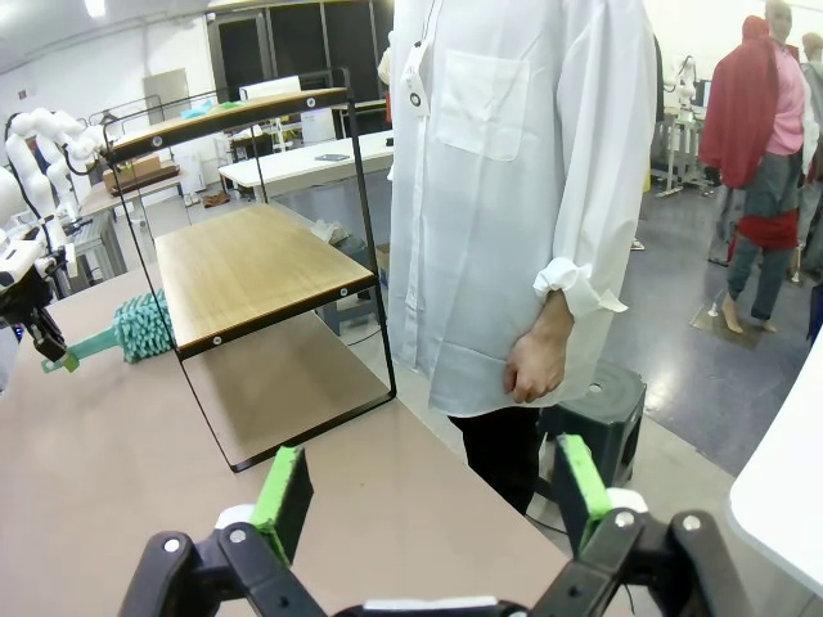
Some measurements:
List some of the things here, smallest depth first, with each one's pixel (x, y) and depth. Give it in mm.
white table: [108, 455]; 478 mm
clothed mannequin: [524, 129]; 497 mm
dark plastic stool: [608, 418]; 1048 mm
clothed mannequin: [761, 130]; 1427 mm
white table: [293, 170]; 1793 mm
white table: [98, 198]; 2020 mm
cardboard box: [131, 171]; 2134 mm
dark plastic stool: [354, 247]; 2304 mm

